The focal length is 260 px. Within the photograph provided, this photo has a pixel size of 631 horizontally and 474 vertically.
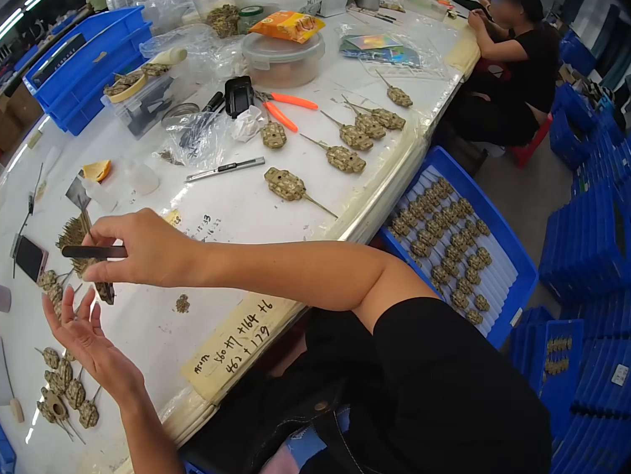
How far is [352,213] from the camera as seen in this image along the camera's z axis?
1.149ft

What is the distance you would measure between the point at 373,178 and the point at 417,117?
194 mm

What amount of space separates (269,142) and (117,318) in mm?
368

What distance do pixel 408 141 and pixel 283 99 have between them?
0.240 m

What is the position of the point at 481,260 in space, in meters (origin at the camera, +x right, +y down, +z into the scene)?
(0.497, 0.069, 0.646)

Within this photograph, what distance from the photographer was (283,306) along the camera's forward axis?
1.020 ft

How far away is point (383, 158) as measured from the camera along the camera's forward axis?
39.2 cm

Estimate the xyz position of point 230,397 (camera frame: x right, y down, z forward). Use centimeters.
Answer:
(-16.2, 31.8, 41.6)

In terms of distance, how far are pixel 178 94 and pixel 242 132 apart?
8.07 inches

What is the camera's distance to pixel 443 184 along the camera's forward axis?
727 mm

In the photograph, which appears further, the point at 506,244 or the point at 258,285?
the point at 506,244

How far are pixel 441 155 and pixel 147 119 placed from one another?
810mm

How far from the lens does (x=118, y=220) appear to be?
0.546 ft

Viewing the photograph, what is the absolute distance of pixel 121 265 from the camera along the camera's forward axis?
0.552 feet

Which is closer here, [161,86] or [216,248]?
[216,248]

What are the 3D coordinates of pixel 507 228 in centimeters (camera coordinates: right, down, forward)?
(60.9, -2.7, 64.6)

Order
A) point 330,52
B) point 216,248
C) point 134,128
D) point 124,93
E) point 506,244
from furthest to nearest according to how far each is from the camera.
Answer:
point 506,244, point 330,52, point 134,128, point 124,93, point 216,248

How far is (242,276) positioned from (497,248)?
803 mm

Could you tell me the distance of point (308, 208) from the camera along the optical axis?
355mm

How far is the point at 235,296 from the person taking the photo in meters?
0.315

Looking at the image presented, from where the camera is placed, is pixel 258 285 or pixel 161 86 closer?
pixel 258 285

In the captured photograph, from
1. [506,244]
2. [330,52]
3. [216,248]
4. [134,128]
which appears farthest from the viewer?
[506,244]

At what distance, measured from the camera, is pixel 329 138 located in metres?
0.399
